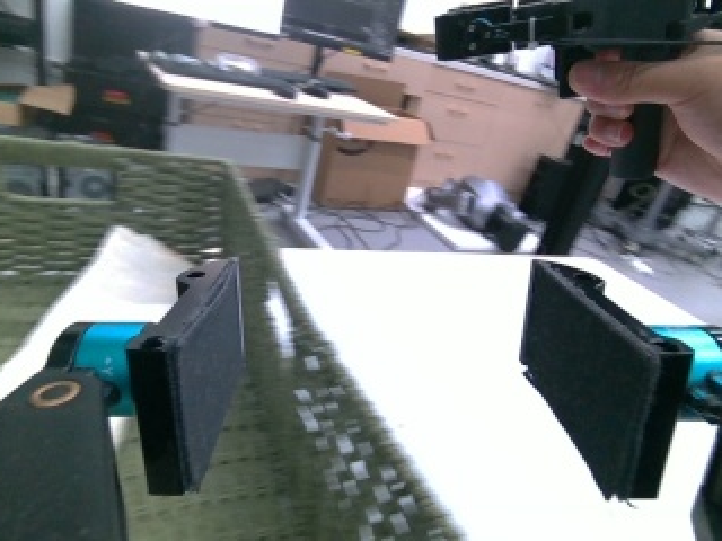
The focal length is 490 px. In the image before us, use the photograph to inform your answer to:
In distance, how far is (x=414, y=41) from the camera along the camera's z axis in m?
3.022

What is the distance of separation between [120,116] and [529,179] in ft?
8.865

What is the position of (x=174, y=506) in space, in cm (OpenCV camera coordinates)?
(-9.7, 12.3, 25.0)

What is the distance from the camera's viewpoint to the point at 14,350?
12.31 inches

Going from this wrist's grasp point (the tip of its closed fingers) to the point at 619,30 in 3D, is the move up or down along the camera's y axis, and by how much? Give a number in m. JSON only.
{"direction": "up", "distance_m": 0.124}

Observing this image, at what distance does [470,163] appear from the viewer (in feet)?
11.065

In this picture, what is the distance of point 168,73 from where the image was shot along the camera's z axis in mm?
1498

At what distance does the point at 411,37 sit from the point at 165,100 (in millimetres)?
1523

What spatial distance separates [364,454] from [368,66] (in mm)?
2869

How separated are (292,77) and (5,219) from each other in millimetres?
1686

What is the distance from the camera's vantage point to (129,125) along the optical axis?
260.0 centimetres

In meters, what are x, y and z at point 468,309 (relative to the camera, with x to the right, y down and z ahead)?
(0.117, 0.043, 0.545)

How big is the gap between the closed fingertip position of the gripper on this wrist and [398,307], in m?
0.399

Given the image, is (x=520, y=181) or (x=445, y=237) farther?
(x=520, y=181)

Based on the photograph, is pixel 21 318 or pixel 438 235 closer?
pixel 21 318

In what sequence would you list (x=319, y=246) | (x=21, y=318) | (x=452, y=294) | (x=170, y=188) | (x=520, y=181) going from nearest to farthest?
(x=21, y=318)
(x=170, y=188)
(x=452, y=294)
(x=319, y=246)
(x=520, y=181)

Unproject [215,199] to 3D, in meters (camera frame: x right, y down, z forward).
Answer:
(-0.126, -0.062, 0.417)

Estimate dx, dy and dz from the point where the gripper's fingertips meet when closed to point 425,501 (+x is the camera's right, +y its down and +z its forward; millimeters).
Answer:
(15, 65, 39)

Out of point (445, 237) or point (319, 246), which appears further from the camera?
point (445, 237)

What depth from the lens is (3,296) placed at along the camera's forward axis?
0.355 meters

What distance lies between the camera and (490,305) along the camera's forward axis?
0.566 meters

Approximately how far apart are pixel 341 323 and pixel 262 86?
1369mm

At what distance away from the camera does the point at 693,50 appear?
0.793 feet

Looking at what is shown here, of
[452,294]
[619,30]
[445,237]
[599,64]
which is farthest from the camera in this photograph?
[445,237]

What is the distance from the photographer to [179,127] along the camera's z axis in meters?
1.822

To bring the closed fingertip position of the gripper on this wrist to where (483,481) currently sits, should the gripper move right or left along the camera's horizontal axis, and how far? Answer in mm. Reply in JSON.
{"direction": "right", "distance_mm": 76}

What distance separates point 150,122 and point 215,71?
122.8 centimetres
